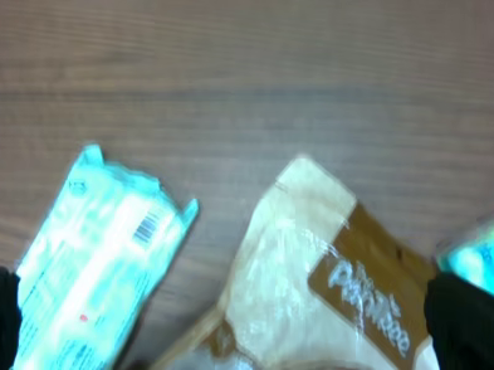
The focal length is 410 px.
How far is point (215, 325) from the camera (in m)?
0.217
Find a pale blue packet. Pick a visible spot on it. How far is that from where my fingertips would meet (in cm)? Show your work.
Where the fingertips would meet: pixel (230, 291), depth ≈ 9.5 cm
Pale blue packet: pixel (99, 256), depth ≈ 22.3 cm
Forward = object depth - fingertip depth = 22.3 - 9.5 = 12.8 cm
Right of the fingertips ≈ -7.2 cm
Down from the fingertips ≈ 2.8 cm
Distance = √(forward² + right² + down²) = √(12.8² + (-7.2)² + 2.8²) = 15.0 cm
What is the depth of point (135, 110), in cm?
26.8
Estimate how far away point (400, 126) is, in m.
0.256
